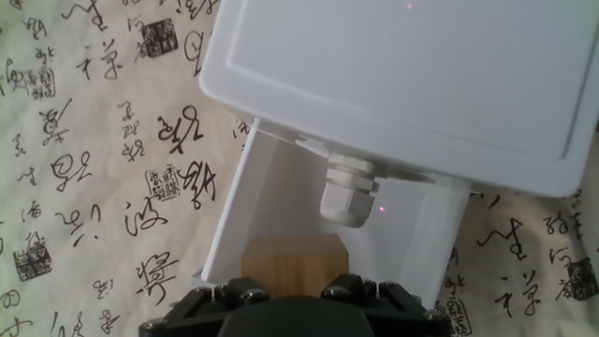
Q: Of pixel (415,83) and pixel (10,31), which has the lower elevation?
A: pixel (10,31)
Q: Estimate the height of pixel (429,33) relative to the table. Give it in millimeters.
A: 193
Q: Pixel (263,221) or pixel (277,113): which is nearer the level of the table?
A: pixel (263,221)
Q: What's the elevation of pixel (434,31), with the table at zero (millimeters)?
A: 193
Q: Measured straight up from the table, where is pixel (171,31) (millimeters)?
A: 0
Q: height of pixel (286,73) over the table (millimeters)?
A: 191
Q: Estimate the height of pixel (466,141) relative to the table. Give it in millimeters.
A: 190
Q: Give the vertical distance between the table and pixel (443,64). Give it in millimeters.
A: 192
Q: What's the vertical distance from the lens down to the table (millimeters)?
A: 370
